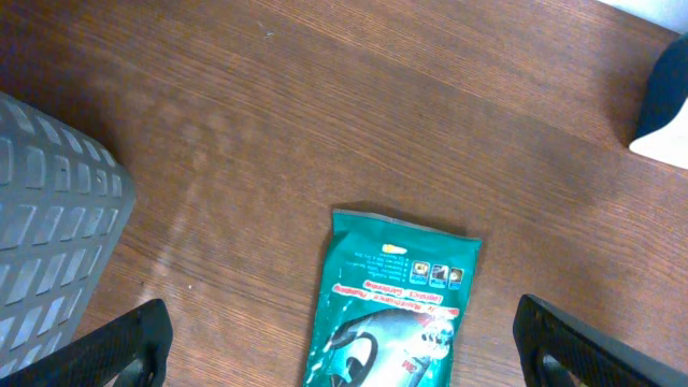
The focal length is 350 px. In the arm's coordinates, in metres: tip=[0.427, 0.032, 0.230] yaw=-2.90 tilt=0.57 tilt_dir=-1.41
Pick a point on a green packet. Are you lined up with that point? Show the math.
Green packet: pixel (400, 264)
Where the gripper would land: (331, 257)
Error right in the image ≈ 0.061 m
Error up in the image ≈ -0.006 m
Image right, in the arm's axes = (cos(yaw), sin(yaw)) = (cos(-2.90), sin(-2.90)) = (-0.971, -0.239)
Image up, in the arm's axes = (-sin(yaw), cos(yaw)) = (0.239, -0.971)
Move = error right * image right + error up * image up = 0.061 * (-0.971, -0.239) + (-0.006) * (0.239, -0.971) = (-0.061, -0.009) m
New position = tip + move = (0.427, 0.032) + (-0.061, -0.009) = (0.366, 0.023) m
Length of the move = sqrt((-0.061)^2 + (-0.009)^2) = 0.062 m
Lined up (within 0.02 m)? 0.062 >= 0.02, so no
